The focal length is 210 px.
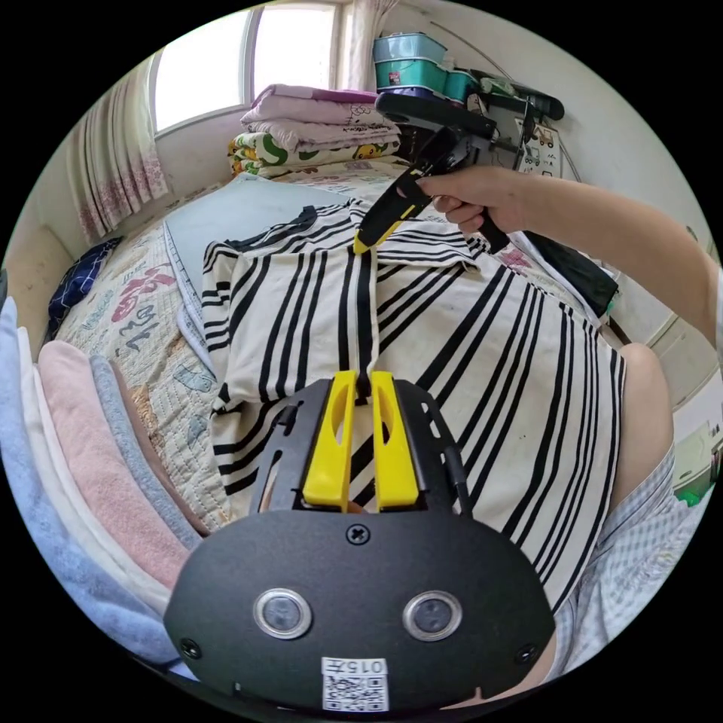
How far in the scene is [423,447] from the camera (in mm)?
76

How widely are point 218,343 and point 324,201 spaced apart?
53.7cm

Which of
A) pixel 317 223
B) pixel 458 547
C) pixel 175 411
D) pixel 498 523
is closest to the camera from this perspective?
pixel 458 547

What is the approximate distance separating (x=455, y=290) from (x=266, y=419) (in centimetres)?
32.0

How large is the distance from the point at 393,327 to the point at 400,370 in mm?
60

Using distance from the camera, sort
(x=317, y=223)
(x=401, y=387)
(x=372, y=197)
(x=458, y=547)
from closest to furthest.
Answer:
(x=458, y=547)
(x=401, y=387)
(x=317, y=223)
(x=372, y=197)

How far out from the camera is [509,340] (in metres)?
0.263

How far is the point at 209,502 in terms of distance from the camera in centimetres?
16.1

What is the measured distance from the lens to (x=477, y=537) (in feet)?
0.138

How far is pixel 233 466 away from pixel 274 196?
81.4 cm

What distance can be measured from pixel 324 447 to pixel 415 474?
35mm

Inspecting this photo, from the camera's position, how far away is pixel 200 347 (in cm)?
25.3

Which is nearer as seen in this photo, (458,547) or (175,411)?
(458,547)

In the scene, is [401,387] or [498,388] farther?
[498,388]

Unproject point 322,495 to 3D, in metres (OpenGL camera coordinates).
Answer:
(-0.013, -0.041, -0.061)

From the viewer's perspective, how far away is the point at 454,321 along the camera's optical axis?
270mm

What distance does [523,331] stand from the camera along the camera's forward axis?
27.5 cm

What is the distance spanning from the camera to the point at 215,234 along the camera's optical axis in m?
0.406

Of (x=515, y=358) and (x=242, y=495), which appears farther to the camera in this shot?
(x=515, y=358)

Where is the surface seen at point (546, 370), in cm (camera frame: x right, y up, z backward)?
(27.1, -0.4, -24.2)

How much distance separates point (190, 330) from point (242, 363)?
0.157m

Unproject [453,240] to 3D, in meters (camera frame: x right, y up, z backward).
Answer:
(0.191, 0.268, -0.373)

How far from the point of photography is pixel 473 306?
289mm
